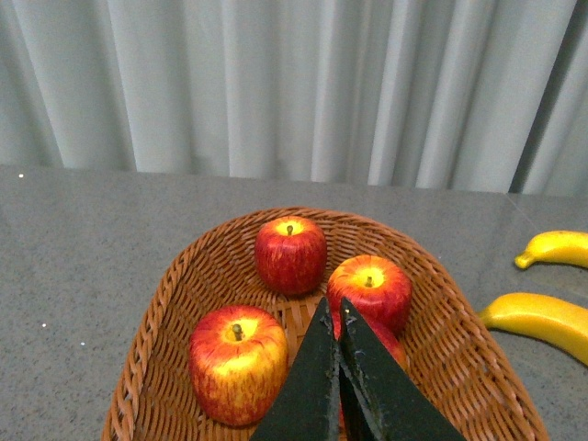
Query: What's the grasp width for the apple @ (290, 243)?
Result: My estimate is 6.5 cm.
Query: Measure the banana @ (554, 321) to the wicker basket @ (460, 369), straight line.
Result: Just about 13.5 cm.
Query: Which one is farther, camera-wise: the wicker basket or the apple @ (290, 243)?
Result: Farther: the apple
